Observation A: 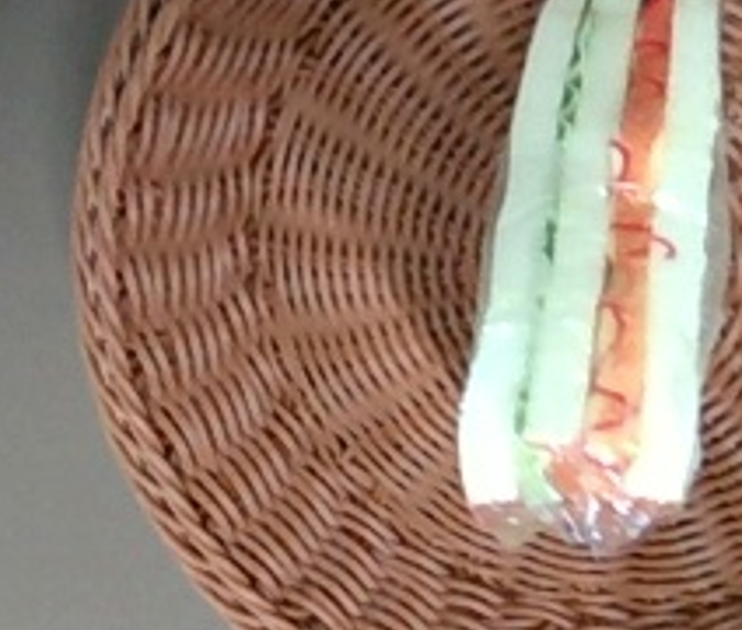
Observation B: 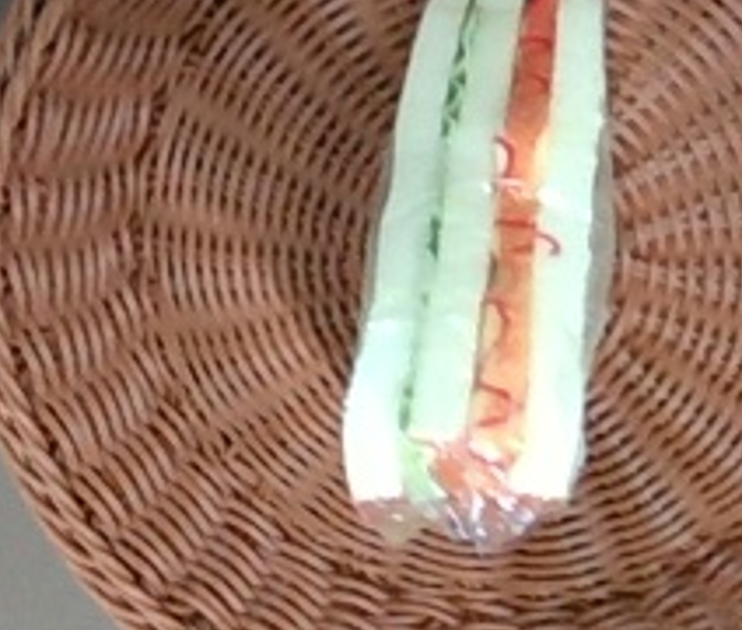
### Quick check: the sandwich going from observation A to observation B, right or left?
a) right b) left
b)

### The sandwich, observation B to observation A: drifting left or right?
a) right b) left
a)

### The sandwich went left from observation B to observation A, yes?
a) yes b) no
b)

